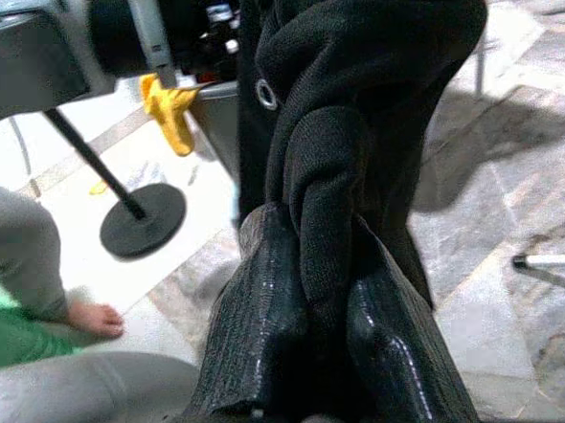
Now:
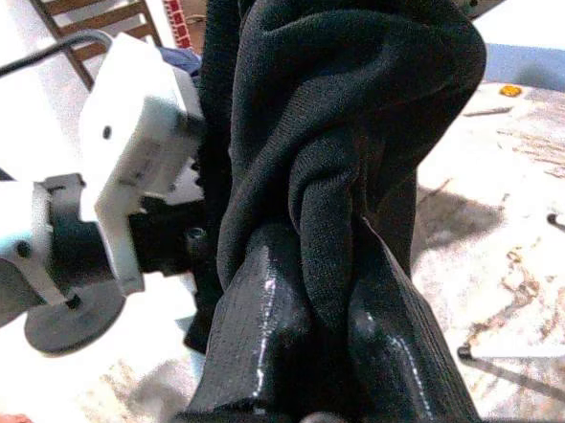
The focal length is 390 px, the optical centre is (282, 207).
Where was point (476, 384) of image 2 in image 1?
[529, 291]
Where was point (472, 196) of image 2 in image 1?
[544, 105]
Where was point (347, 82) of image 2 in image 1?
moved
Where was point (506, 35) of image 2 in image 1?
out of view
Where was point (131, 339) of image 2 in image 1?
[192, 246]
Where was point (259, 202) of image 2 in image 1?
moved
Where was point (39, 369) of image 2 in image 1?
[116, 270]
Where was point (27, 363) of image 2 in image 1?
[105, 265]
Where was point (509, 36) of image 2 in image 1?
out of view
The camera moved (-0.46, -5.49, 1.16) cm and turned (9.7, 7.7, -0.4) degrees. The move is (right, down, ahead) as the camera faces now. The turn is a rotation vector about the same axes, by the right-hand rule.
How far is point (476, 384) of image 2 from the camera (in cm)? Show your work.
Same point in image 1: (529, 291)
Lens distortion: small
Without the rotation = (529, 291) rotated by (-9.7, -7.7, 0.4) degrees = (470, 356)
Shift in y = 356 - 384 = -28 px
Pixels from centre = 356 - 207 = 149 px
Depth = (focal length * move down - pixels from centre * move ahead) / shift = (390 * (-5.49) - 149 * 1.16) / (-28) = (-2141.1 - 172.84) / (-28) = -2313.94 / (-28) = 82.6 cm
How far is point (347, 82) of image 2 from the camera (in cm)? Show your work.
Same point in image 1: it moved, so can't triangulate
Depth ~ 6.9 cm
